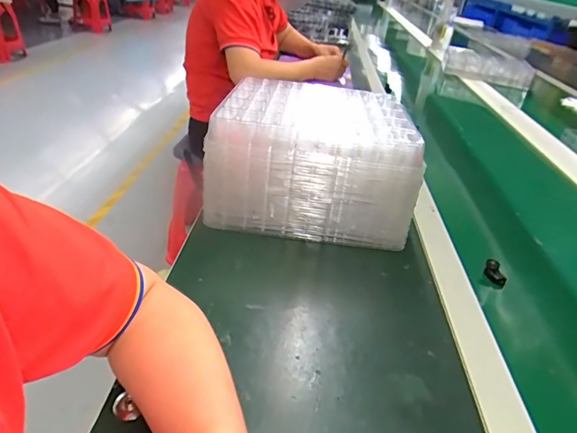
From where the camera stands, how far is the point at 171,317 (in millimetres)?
318

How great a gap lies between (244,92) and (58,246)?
0.418 m

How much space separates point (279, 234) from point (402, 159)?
17.5cm

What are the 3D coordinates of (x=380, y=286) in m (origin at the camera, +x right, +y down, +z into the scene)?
(0.107, 0.082, 0.506)

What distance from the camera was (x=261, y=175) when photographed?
52.2 centimetres

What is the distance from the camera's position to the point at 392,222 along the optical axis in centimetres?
53.5

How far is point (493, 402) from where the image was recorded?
0.370 m

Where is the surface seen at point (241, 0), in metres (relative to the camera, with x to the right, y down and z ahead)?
(-0.120, -0.545, 1.101)

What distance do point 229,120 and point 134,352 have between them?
29.3cm

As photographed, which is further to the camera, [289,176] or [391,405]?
[289,176]

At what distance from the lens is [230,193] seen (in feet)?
1.759

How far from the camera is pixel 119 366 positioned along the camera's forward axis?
0.319m

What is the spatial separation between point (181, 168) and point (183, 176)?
33 mm

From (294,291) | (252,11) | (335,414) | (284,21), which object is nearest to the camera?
(335,414)

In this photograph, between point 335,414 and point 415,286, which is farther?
point 415,286

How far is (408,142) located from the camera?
0.513m

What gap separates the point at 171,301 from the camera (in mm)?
336

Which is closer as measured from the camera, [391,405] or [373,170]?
[391,405]

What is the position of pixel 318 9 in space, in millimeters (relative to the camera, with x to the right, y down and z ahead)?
(133, -929, 1953)

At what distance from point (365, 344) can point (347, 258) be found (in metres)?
0.150

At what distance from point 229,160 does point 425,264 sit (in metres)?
0.273

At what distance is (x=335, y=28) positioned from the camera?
183.9 cm

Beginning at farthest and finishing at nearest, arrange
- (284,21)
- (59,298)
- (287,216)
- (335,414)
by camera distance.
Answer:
(284,21) > (287,216) > (335,414) > (59,298)
